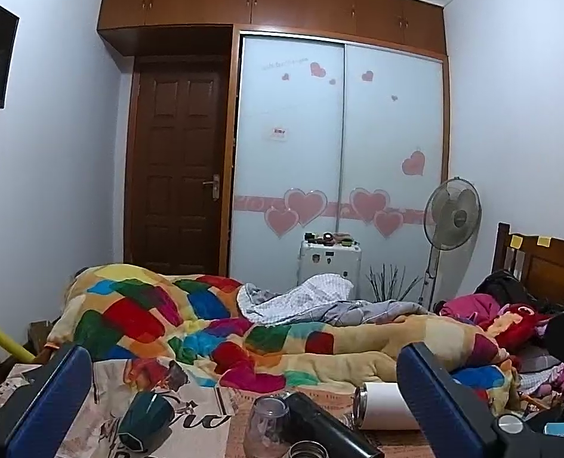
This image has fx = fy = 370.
How far from point (382,12) is point (262,417)?
Options: 442 centimetres | 165 centimetres | 270 centimetres
Answer:
270 centimetres
What depth does the camera see point (190,419) at?
Options: 56 centimetres | 35 centimetres | 89 centimetres
Answer:
56 centimetres
If you stretched a string from point (167,256) straight to point (181,41), how long would it be?
Options: 318 centimetres | 102 centimetres | 180 centimetres | 559 centimetres
Answer:
180 centimetres
Is point (262,417) nearer the camera than point (508,73), or is it the reverse?
Options: point (508,73) | point (262,417)
Answer:
point (262,417)
